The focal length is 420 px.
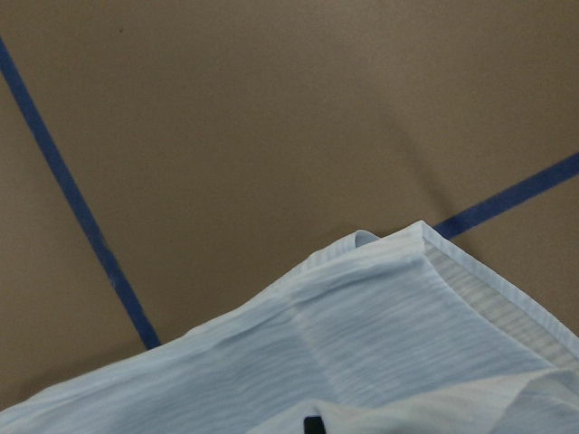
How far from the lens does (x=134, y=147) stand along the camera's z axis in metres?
0.241

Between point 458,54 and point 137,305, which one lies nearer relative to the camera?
point 458,54

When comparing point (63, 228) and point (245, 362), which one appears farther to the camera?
point (63, 228)

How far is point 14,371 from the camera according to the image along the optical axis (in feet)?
0.842

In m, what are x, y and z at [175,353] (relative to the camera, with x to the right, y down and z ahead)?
(-0.065, 0.077, 0.235)

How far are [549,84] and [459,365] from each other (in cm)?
14.8

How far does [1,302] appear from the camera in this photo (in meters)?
0.257

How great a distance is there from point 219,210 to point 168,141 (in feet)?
0.161

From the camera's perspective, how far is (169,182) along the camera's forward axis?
238 mm

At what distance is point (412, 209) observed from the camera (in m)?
0.217

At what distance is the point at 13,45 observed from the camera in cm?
25.0

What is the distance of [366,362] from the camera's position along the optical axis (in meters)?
0.218

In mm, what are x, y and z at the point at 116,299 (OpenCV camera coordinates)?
(-102, 49, 245)

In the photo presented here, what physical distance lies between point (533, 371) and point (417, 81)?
0.514ft

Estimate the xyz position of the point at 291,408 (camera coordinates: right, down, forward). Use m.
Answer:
(0.001, 0.104, 0.225)

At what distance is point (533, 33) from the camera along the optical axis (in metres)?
0.206

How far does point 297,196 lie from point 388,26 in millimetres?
100

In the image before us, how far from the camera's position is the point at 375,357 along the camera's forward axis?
8.55 inches

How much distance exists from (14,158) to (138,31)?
4.25 inches

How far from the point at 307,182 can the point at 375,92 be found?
0.059 metres

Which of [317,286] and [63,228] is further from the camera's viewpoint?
[63,228]
